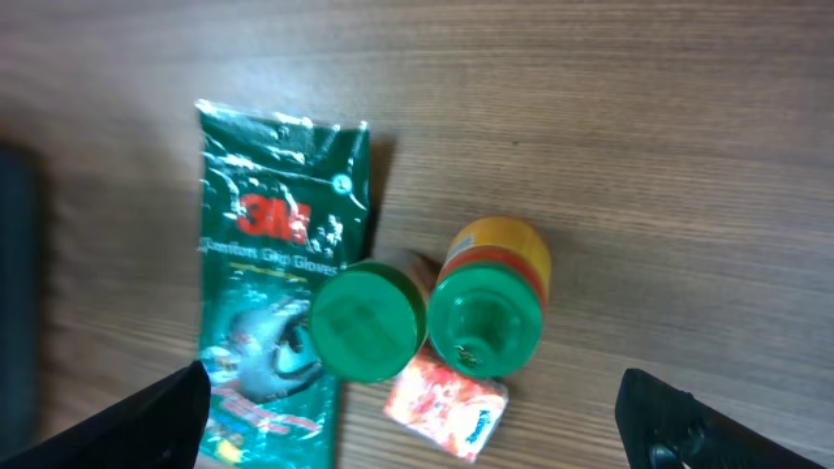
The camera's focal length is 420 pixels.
<question>Left or right of the claw is the bag located at (288, 164)?</question>
<answer>Left.</answer>
<question>How far ahead of your fingertips is the bag located at (288, 164), counting only the way the gripper faces, in m?</question>
<answer>0.229 metres.</answer>
